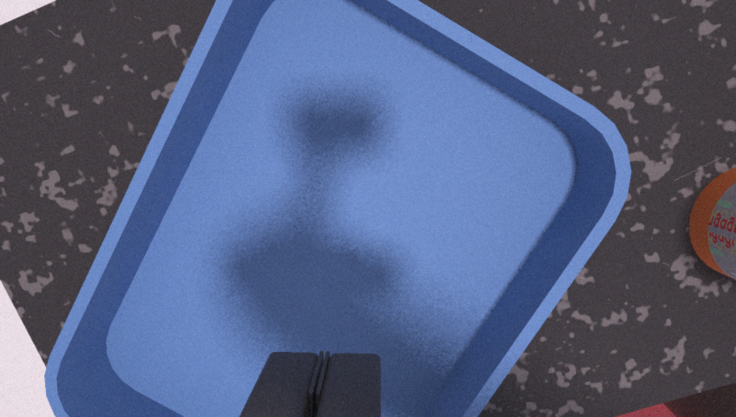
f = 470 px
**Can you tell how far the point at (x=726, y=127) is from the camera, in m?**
0.235

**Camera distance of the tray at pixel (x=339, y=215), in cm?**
25.0

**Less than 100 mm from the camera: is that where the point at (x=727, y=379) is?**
no

